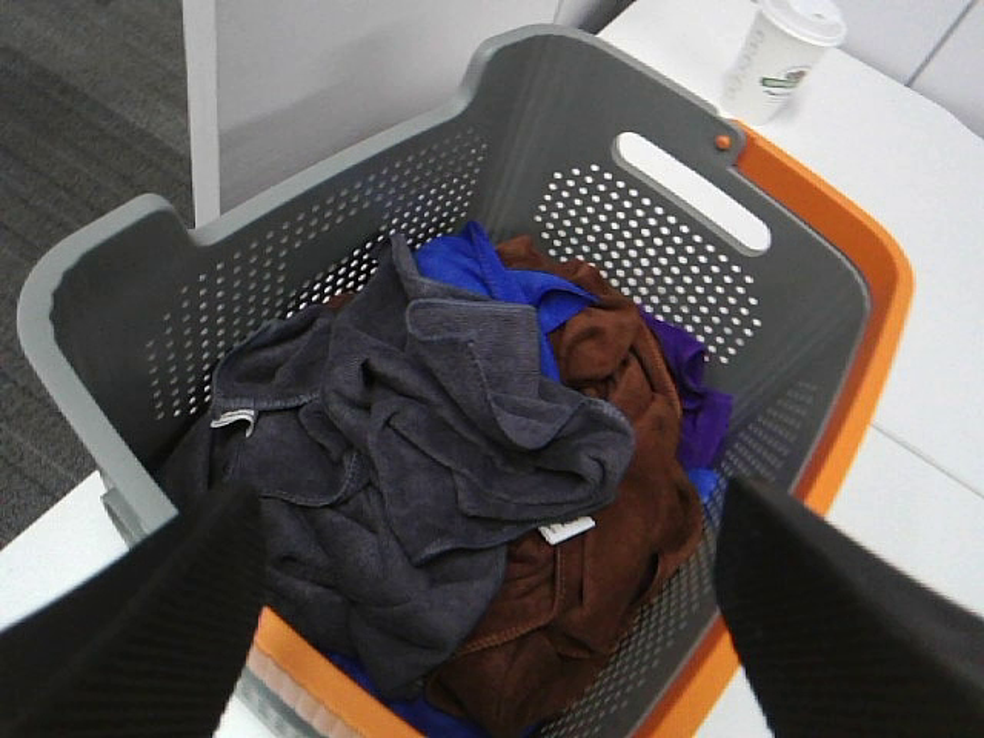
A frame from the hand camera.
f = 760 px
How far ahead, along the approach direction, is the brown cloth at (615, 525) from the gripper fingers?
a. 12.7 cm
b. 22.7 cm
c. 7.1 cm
b. 22.7 cm
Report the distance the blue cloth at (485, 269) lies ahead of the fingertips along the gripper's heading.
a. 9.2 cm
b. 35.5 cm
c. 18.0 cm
b. 35.5 cm
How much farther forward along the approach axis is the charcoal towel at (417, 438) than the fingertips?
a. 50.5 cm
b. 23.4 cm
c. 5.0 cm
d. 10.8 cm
b. 23.4 cm
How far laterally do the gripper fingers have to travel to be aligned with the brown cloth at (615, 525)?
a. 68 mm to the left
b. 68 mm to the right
b. 68 mm to the right
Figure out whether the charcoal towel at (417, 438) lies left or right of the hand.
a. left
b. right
a. left
